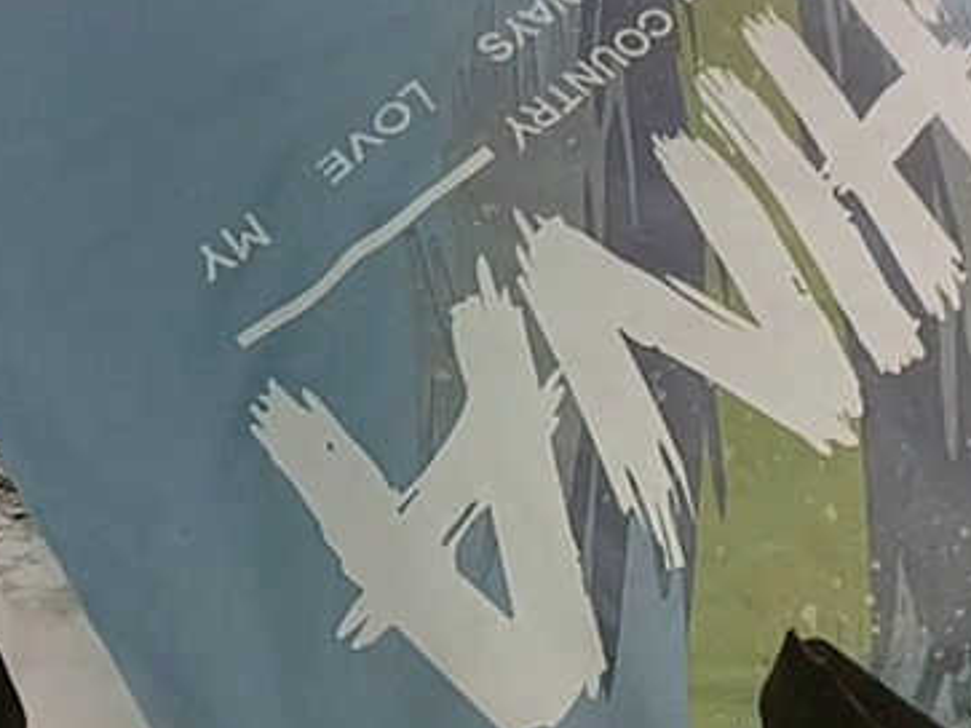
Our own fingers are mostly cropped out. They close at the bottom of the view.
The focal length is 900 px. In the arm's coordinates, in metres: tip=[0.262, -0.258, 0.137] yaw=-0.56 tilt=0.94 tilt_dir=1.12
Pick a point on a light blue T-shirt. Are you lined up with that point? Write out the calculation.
Light blue T-shirt: pixel (555, 210)
Spot straight below the gripper: (475, 703)
Error right in the picture ≈ 0.030 m
Error up in the picture ≈ 0.136 m
Picture right, in the arm's axes = (cos(yaw), sin(yaw)) = (cos(-0.56), sin(-0.56)) = (0.847, -0.531)
Picture up, in the arm's axes = (-sin(yaw), cos(yaw)) = (0.531, 0.847)
Move = error right * picture right + error up * picture up = 0.030 * (0.847, -0.531) + 0.136 * (0.531, 0.847) = (0.098, 0.099) m
New position = tip + move = (0.262, -0.258) + (0.098, 0.099) = (0.360, -0.159) m
Distance to move = sqrt(0.098^2 + 0.099^2) = 0.139 m
Lined up (within 0.02 m)? 0.139 >= 0.02, so no
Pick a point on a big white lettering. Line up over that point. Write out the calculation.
Big white lettering: pixel (522, 665)
Spot straight below the gripper: (475, 703)
Error right in the picture ≈ 0.012 m
Error up in the picture ≈ 0.009 m
Picture right, in the arm's axes = (cos(yaw), sin(yaw)) = (cos(-0.56), sin(-0.56)) = (0.847, -0.531)
Picture up, in the arm's axes = (-sin(yaw), cos(yaw)) = (0.531, 0.847)
Move = error right * picture right + error up * picture up = 0.012 * (0.847, -0.531) + 0.009 * (0.531, 0.847) = (0.015, 0.001) m
New position = tip + move = (0.262, -0.258) + (0.015, 0.001) = (0.277, -0.257) m
Distance to move = sqrt(0.015^2 + 0.001^2) = 0.015 m
Already lined up (within 0.02 m)? 0.015 < 0.02, so yes
